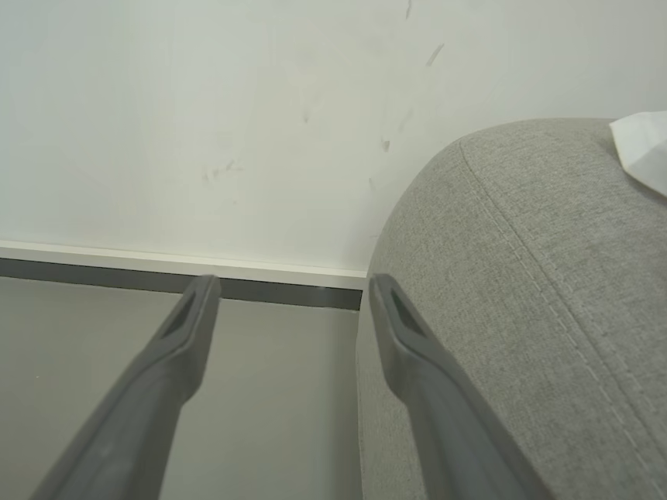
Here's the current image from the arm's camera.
Operator: How far from the point at [72, 215] is the seat at pixel [508, 292]? Answer in inches. Roughly is fine. Just the number.
Robot: 21
Operator: Straight-line distance, the point at [268, 240] to the point at [658, 74]? Answer in inches. Roughly is fine. Just the number.
Robot: 17
Operator: Report the depth value at the point at [72, 215]. Answer in inches. Roughly is fine. Just the number.
Robot: 19
Operator: How far does the camera sit from the seat at pixel [508, 292]? Answer in inches. Roughly is fine. Just the number.
Robot: 6
